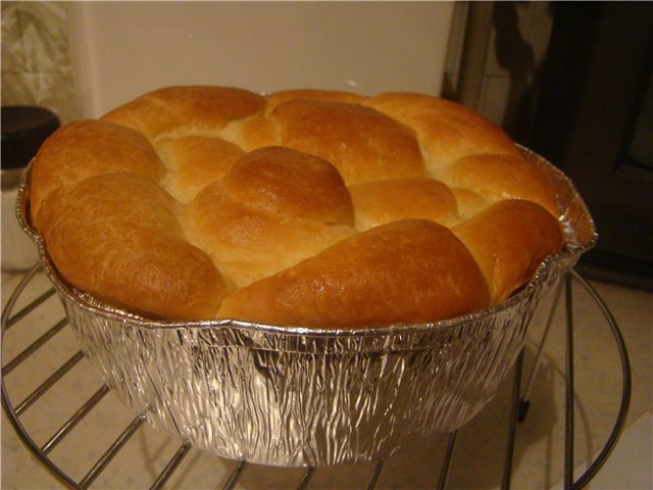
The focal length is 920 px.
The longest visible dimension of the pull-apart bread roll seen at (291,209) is 0.223 meters.
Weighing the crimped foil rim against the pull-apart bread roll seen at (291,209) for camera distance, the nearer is the crimped foil rim.
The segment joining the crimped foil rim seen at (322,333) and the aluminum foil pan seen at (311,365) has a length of 0.022 meters.
